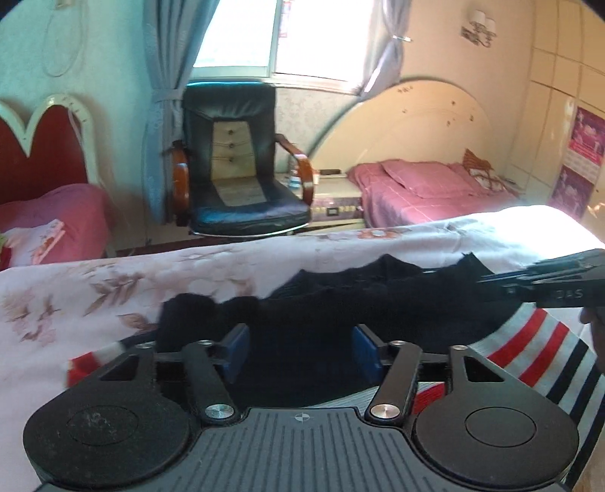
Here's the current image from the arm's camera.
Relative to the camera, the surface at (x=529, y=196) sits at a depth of 207.9 centimetres.
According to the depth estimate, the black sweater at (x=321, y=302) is 23.4 centimetres from the camera.
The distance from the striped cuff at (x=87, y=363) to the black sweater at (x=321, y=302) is 19.1 centimetres.
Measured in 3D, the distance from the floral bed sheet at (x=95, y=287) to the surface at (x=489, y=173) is 254.3 centimetres.
